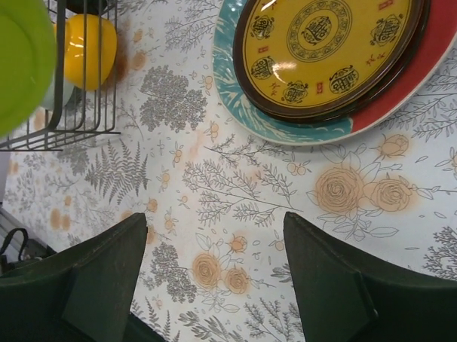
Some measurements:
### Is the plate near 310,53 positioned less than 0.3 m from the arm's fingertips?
Yes

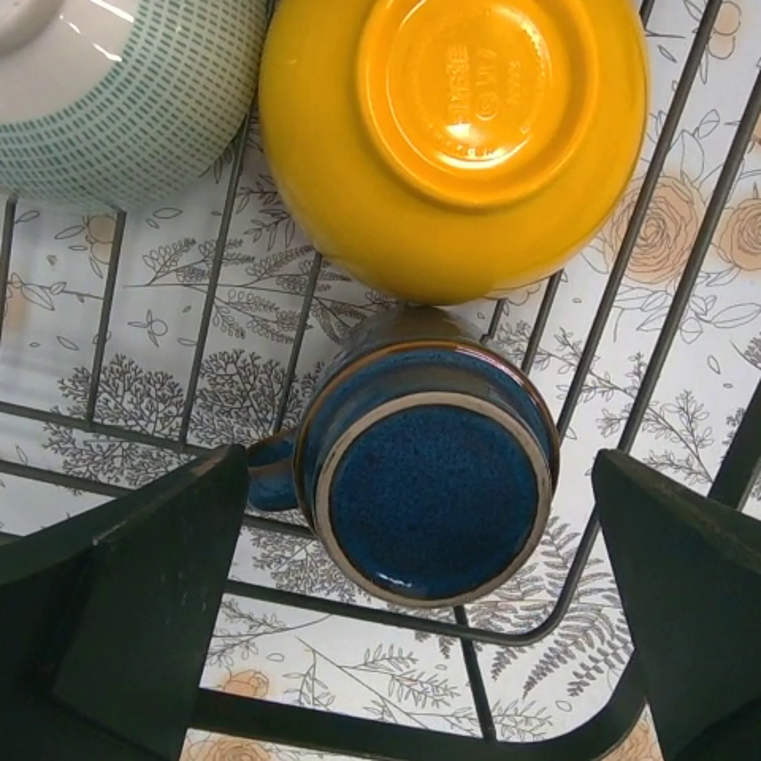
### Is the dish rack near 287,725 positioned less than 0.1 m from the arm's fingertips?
Yes

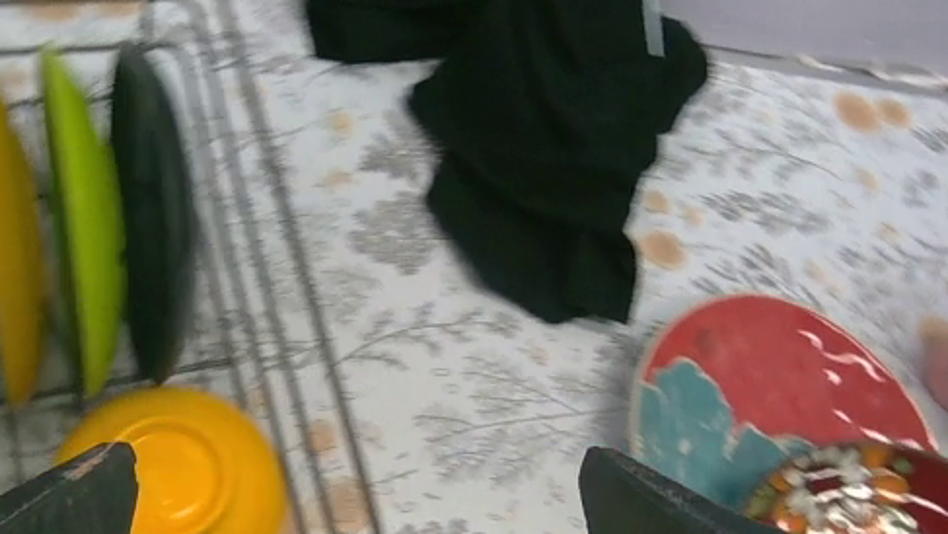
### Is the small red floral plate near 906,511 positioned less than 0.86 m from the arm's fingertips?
Yes

